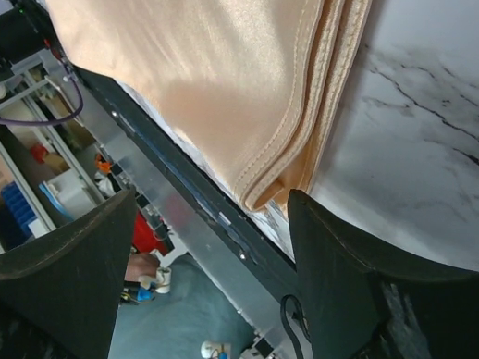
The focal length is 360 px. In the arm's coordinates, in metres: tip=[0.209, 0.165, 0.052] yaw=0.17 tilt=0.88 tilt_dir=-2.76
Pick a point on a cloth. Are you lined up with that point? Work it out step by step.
Cloth: at (232, 25)
Going straight down, the gripper lands at: (242, 173)
Gap right in the picture ≈ -0.032 m
Gap up in the picture ≈ 0.046 m
Picture right, in the arm's axes = (cos(yaw), sin(yaw)) = (cos(0.17), sin(0.17)) = (0.986, 0.169)
Picture up, in the arm's axes = (-sin(yaw), cos(yaw)) = (-0.169, 0.986)
Move = gap right × picture right + gap up × picture up = -0.032 × (0.986, 0.169) + 0.046 × (-0.169, 0.986) = (-0.039, 0.040) m
New position = tip + move = (0.209, 0.165) + (-0.039, 0.040) = (0.170, 0.205) m
Distance to move = √((-0.039)² + 0.040²) = 0.056 m
Lined up (within 0.02 m)? 0.056 ≥ 0.02, so no
